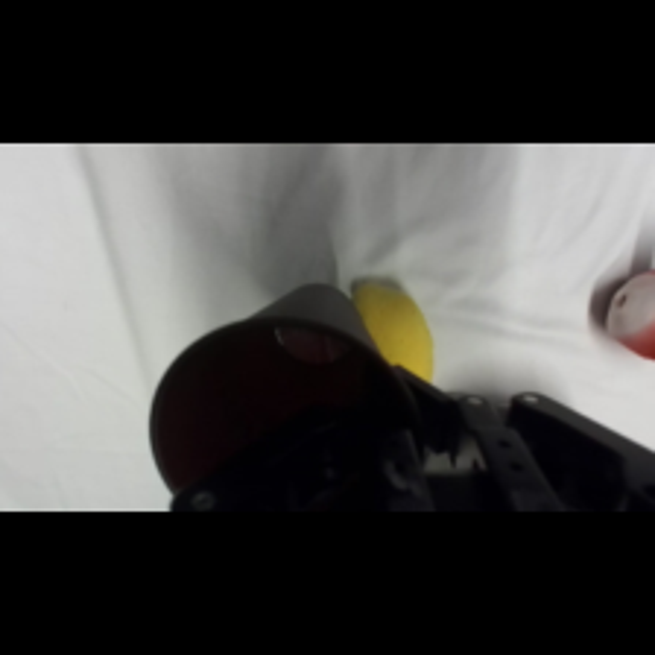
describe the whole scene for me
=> A black gripper reaches in from the bottom, next to a dark cup-shaped object with its open end facing the camera. A yellow object sits just behind it, and a red and white object is partly cut off at the right edge. Everything is on a wrinkled white cloth, with black bars above and below the picture.
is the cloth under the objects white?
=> Yes, it's white.
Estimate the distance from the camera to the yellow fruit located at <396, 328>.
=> Approximately 0.262 metres
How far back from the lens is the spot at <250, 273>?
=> Approximately 0.273 metres
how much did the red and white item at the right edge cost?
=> I can't tell its price from a photo.
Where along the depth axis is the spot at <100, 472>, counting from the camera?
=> Approximately 0.314 metres
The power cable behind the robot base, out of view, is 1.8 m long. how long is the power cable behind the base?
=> The power cable is 1.8 m long.
